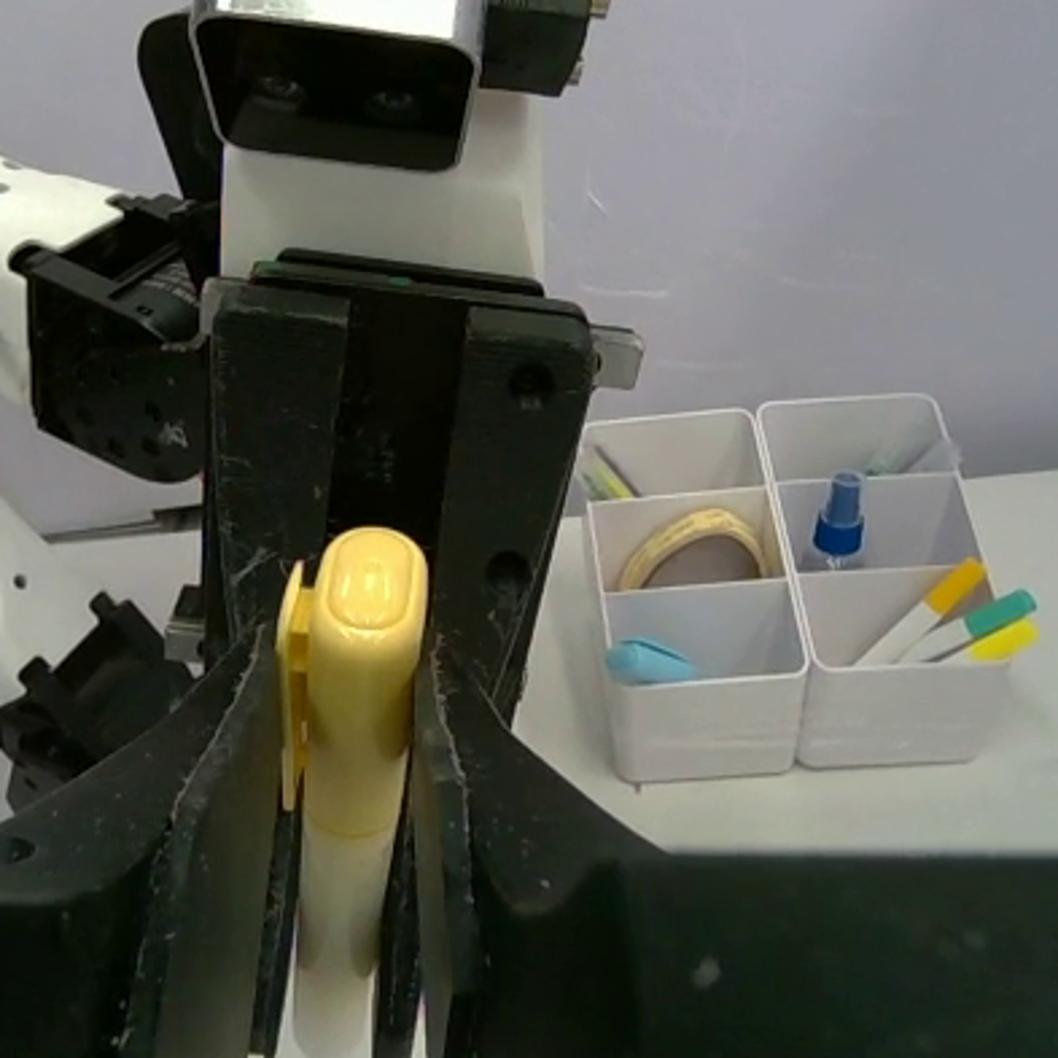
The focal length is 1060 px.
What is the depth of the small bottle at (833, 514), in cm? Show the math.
True size ≈ 4.6 cm
Opposite edges: (833, 480), (833, 569)
Size in the image = 569 - 480 = 89 px
Distance = focal length × true size / size in the image = 1060 × 4.6 / 89 = 54.8 cm
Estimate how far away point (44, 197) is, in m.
0.316
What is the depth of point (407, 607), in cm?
12.4
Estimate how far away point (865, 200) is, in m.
0.667
